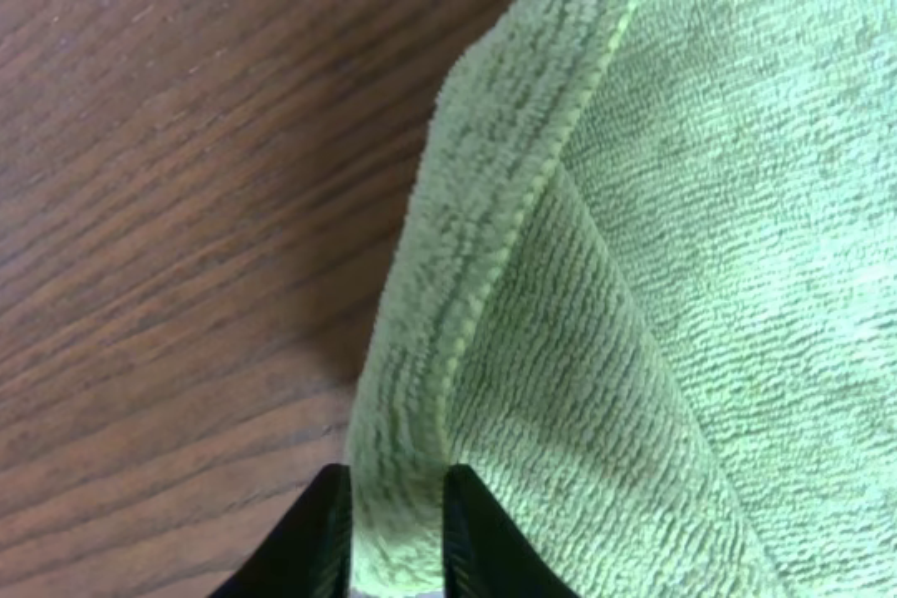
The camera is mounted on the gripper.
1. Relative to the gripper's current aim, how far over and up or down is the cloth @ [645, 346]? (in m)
0.052 metres right, 0.016 metres up
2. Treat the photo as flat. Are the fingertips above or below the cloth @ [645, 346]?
below
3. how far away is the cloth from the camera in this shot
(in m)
0.109 metres
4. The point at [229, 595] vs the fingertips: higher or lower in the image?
lower
